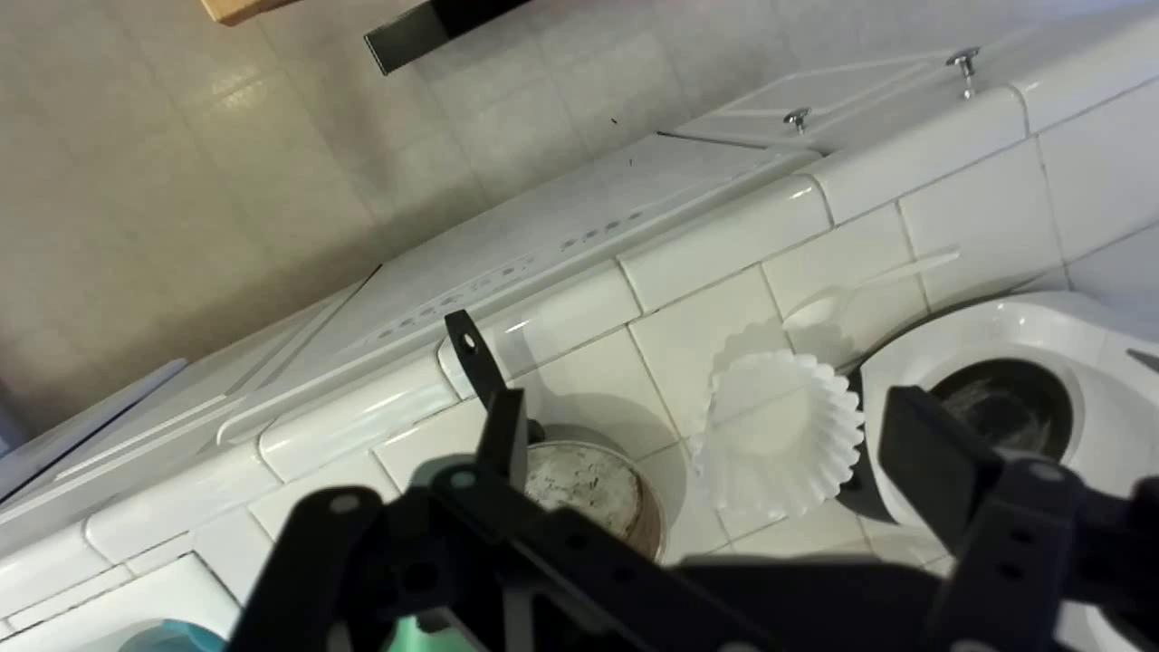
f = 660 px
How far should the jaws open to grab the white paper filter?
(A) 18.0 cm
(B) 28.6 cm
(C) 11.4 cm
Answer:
(C)
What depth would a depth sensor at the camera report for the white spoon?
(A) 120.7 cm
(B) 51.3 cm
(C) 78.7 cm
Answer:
(B)
